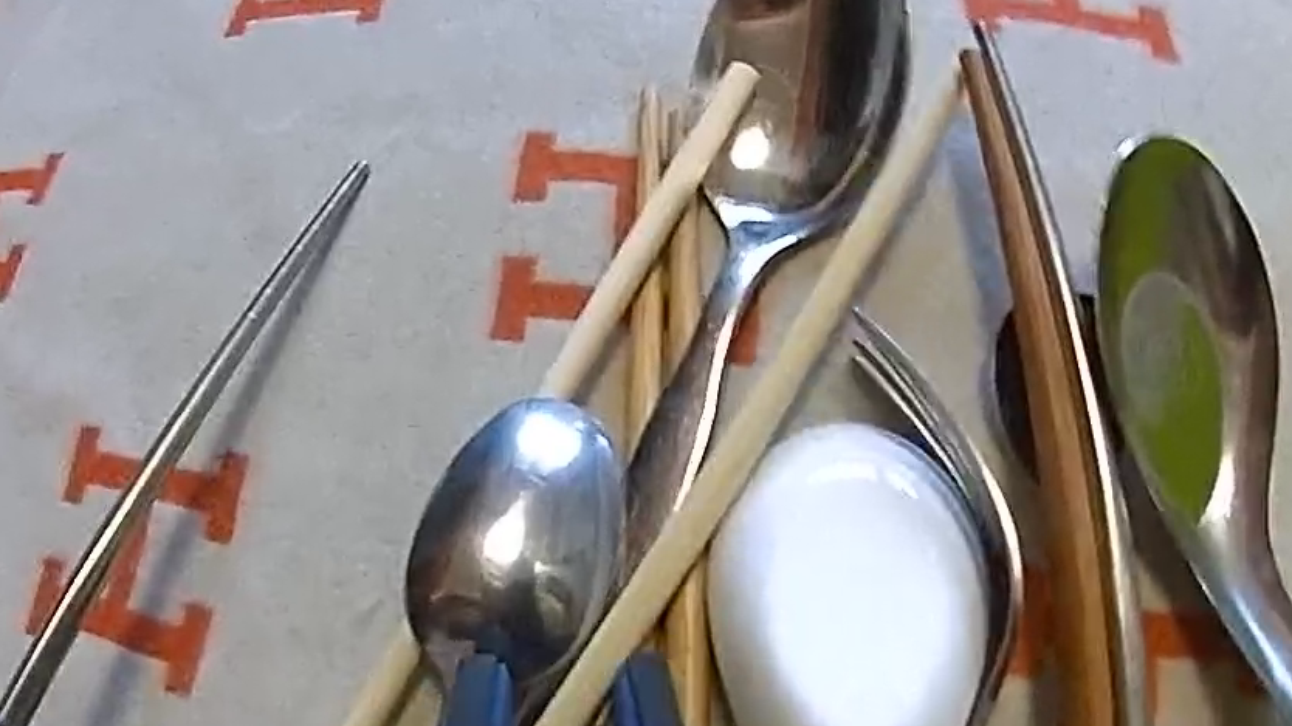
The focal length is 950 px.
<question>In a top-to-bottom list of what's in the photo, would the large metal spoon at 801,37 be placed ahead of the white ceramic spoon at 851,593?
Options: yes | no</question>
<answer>yes</answer>
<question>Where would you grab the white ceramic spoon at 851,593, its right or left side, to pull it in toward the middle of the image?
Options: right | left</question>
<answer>left</answer>
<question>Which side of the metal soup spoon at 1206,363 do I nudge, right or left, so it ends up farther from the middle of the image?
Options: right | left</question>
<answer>left</answer>
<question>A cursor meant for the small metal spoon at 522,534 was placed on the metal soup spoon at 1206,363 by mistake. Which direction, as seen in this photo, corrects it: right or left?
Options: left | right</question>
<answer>left</answer>
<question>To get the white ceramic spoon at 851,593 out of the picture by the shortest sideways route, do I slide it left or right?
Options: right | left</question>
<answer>right</answer>
